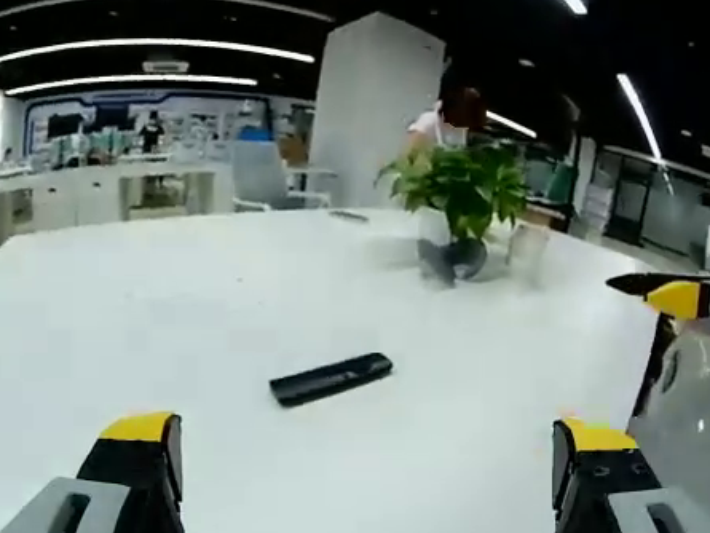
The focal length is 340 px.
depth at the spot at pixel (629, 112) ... 305.0 cm
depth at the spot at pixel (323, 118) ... 292.1 cm
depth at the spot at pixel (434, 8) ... 210.9 cm
